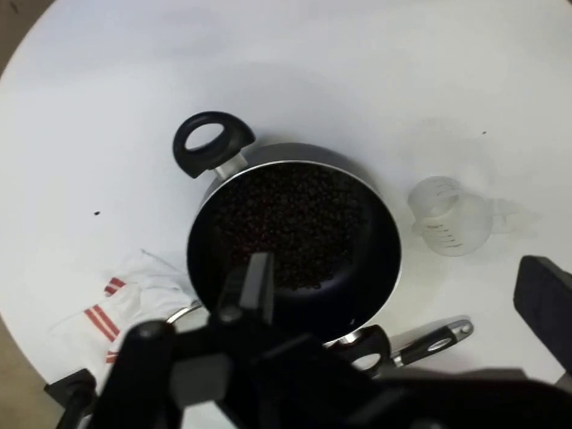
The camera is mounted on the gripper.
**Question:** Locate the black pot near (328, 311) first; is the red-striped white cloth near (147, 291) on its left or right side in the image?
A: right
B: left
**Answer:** B

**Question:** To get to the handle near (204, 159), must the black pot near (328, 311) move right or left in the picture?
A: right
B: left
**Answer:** B

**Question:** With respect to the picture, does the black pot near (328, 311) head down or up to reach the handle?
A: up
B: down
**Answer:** A

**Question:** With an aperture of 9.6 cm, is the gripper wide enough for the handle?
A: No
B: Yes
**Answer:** B

